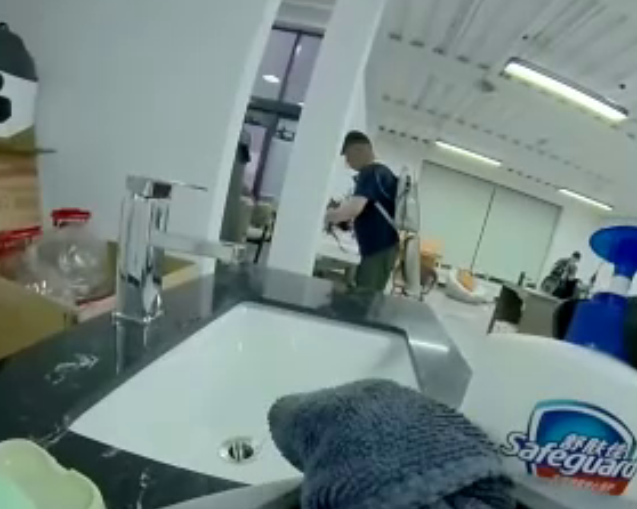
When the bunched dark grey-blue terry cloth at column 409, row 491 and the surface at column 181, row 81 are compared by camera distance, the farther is the surface at column 181, row 81.
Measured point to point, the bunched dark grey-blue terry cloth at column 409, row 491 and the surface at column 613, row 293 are 11.2cm apart.
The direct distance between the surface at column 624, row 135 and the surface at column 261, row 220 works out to 406.1cm.
